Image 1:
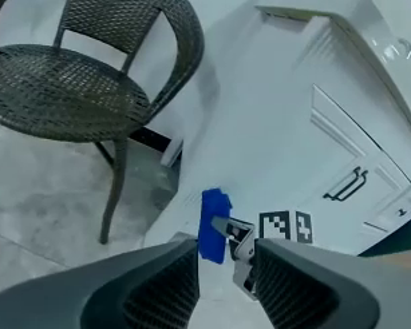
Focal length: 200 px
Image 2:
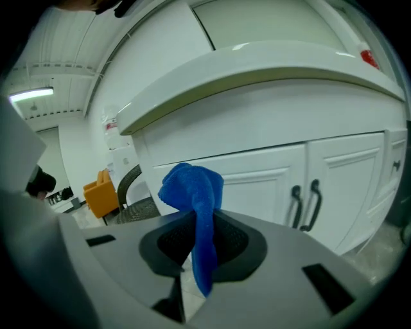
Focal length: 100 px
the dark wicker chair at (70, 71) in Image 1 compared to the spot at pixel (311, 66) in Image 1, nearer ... spot at pixel (311, 66) in Image 1
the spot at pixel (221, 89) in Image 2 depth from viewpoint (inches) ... 4.5
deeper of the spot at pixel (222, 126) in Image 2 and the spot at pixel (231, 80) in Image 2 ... spot at pixel (222, 126) in Image 2
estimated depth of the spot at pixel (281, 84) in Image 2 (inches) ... 3.6
